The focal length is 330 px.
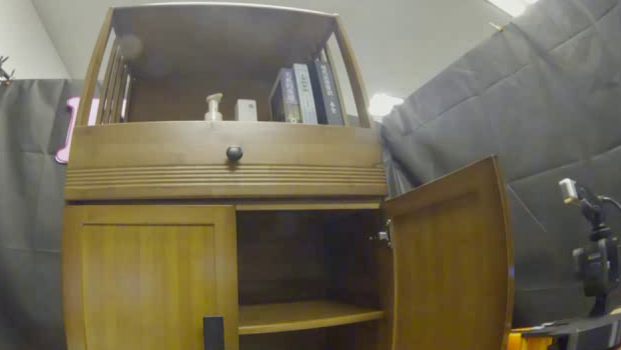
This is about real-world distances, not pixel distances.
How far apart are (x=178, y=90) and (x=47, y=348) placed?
1094 mm

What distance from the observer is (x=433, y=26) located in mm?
2066

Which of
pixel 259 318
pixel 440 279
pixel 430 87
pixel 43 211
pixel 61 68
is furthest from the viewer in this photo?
pixel 61 68

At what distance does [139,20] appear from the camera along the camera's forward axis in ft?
2.325

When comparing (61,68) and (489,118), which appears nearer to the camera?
(489,118)

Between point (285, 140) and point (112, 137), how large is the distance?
0.307m

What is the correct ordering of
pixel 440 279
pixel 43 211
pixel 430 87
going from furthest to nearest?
pixel 430 87 → pixel 43 211 → pixel 440 279

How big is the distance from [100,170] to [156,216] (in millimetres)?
134

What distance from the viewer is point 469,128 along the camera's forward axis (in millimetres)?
942

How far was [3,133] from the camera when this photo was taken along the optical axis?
807 millimetres

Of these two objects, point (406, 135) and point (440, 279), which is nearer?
point (440, 279)

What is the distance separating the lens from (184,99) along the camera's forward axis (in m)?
0.951

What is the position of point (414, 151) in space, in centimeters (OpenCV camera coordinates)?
(44.0, -11.8, 128.9)

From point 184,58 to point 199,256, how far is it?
736 millimetres

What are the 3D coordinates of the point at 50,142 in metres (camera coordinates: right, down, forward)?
(-0.976, -0.182, 0.928)

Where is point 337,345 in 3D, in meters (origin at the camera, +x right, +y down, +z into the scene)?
(0.097, 0.490, 0.723)

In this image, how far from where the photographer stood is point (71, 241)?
0.385 meters

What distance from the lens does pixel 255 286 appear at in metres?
0.804

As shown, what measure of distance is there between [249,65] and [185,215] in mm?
682

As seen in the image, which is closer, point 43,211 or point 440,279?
point 440,279

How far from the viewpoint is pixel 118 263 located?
40.6 cm

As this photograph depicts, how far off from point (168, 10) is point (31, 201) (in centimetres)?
85.6

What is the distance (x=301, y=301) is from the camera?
0.753 metres
